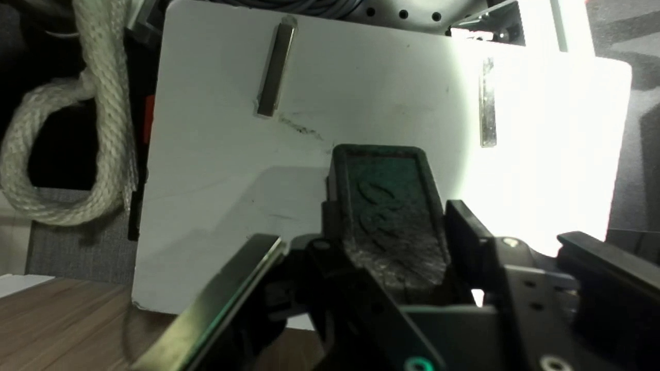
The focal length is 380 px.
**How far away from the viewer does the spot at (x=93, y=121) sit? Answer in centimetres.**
about 29.7 cm

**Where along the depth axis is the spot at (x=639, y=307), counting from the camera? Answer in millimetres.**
about 98 mm

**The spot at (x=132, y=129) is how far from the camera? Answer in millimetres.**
about 274 mm

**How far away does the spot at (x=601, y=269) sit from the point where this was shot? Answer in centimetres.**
about 11.1 cm

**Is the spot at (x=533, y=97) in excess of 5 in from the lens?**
yes

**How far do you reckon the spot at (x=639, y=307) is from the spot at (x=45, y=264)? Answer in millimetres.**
about 1507 mm

